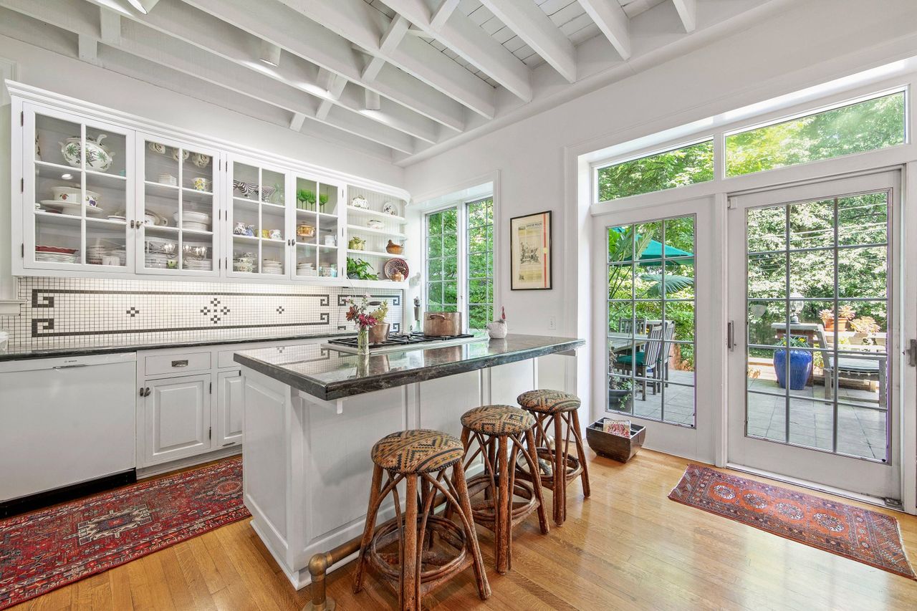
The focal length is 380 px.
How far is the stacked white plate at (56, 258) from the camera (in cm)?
247.3
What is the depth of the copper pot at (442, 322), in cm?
259.4
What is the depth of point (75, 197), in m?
2.525
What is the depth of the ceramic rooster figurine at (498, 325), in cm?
258.0
